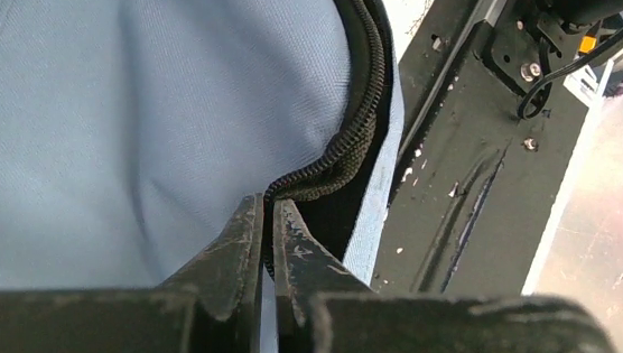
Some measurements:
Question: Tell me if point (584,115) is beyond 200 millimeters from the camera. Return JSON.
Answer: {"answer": true}

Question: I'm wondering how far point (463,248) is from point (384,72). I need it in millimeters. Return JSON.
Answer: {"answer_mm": 195}

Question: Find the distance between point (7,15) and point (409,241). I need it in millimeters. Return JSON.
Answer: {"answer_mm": 251}

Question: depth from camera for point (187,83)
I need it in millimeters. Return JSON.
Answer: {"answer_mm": 193}

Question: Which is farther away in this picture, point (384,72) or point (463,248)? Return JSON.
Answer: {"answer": "point (463,248)"}

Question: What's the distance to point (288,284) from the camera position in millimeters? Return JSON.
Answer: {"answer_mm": 82}

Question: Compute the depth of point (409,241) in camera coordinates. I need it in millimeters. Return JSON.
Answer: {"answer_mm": 313}

